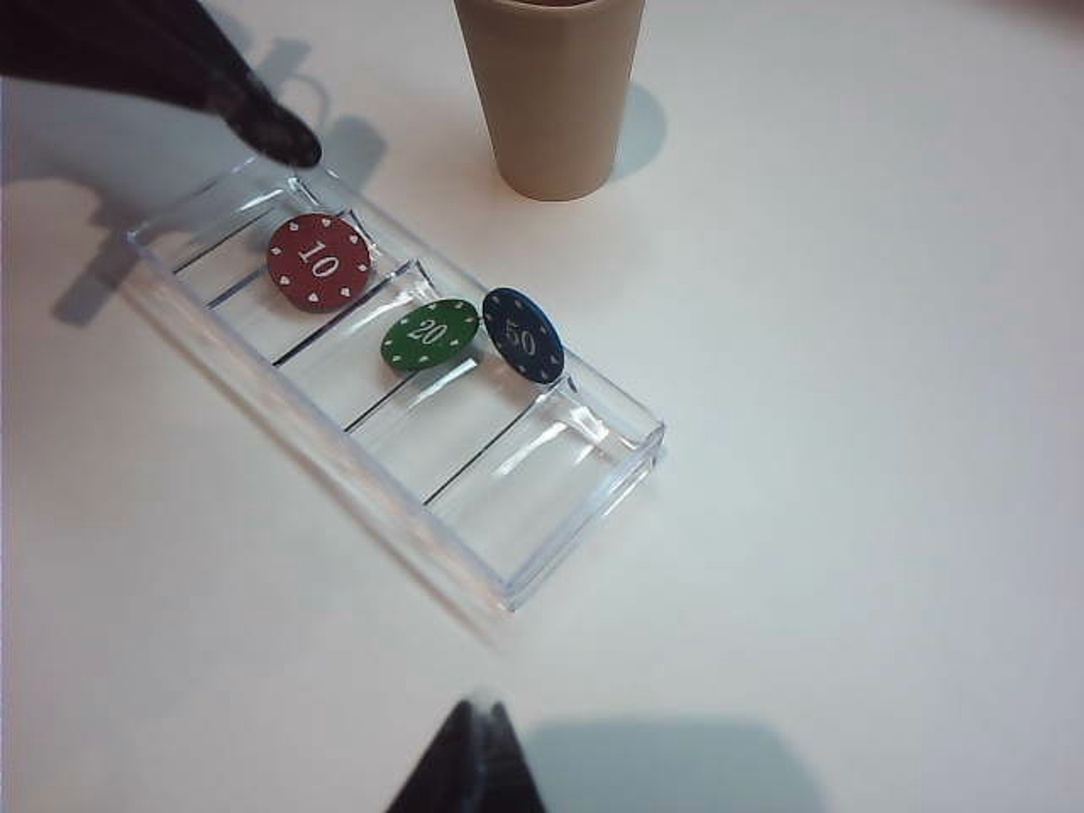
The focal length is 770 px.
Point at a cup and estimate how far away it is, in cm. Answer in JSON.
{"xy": [551, 60], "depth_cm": 27.1}
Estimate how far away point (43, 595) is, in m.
0.253
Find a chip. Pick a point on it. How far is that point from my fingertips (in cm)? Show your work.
Where the fingertips would meet: pixel (479, 704), depth: about 9.6 cm
Chip: pixel (520, 331), depth: about 26.8 cm
Forward = object depth - fingertip depth = 26.8 - 9.6 = 17.2 cm
Right of the fingertips: about -0.2 cm
Down from the fingertips: about -6.3 cm
Total distance = sqrt(forward^2 + right^2 + down^2) = sqrt(17.2^2 + (-0.2)^2 + (-6.3)^2) = 18.3 cm
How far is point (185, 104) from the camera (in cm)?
26.4
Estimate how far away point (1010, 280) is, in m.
0.304
